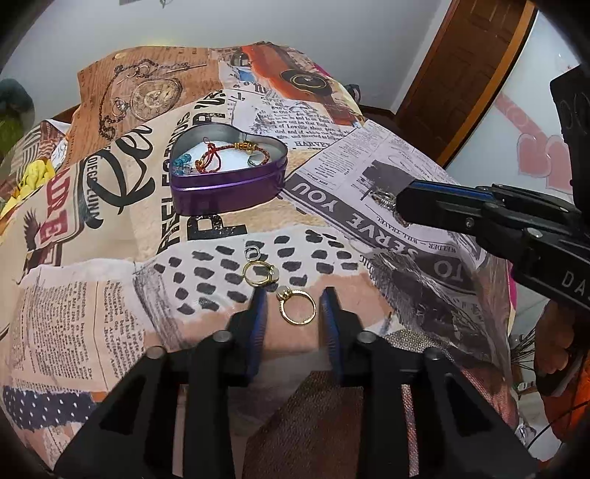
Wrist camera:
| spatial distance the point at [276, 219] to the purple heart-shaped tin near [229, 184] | 4.3 cm |
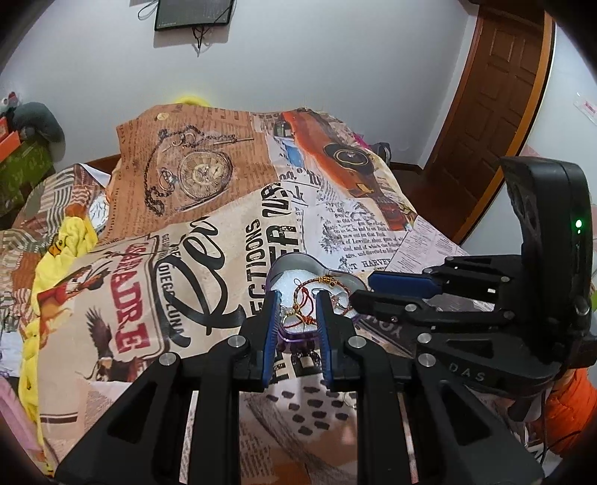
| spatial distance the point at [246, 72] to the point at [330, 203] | 117.2 cm |
